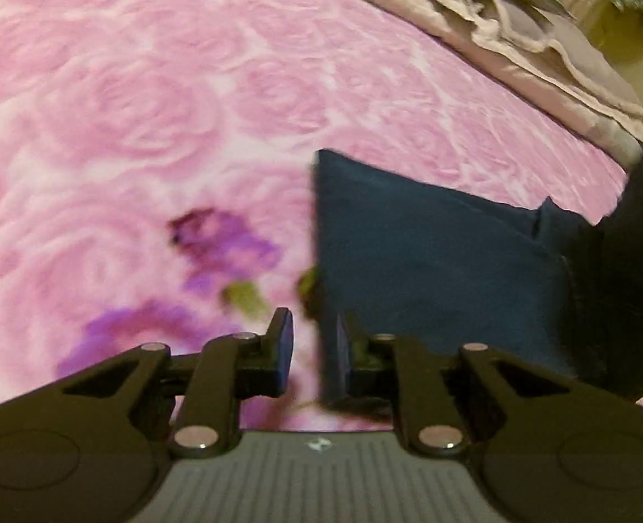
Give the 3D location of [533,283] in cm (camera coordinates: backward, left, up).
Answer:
(-32.7, -18.2, -2.2)

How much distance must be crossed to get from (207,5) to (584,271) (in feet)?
1.563

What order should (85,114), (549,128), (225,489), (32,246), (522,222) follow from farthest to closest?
(549,128)
(522,222)
(85,114)
(32,246)
(225,489)

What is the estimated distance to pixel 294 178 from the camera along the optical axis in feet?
0.910

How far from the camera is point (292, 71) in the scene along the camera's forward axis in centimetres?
36.7

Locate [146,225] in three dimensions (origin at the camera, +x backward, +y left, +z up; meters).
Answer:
(-0.200, 0.090, 0.017)

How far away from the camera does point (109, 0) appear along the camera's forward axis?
291 mm

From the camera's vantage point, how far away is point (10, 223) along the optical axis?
15.8 cm

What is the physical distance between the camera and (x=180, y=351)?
0.574 ft

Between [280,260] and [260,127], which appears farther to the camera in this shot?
[260,127]

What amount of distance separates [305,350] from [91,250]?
116mm

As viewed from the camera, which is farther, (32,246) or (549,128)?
(549,128)

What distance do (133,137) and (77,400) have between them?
0.200 meters

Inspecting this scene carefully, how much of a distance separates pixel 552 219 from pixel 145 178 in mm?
387

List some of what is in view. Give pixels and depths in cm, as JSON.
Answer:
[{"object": "jeans", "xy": [439, 262], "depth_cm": 28.0}, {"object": "pink blanket", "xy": [103, 111], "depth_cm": 22.3}]

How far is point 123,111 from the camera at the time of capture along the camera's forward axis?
0.232 meters

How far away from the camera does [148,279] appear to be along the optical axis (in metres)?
0.185

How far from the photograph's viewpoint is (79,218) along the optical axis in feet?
0.594
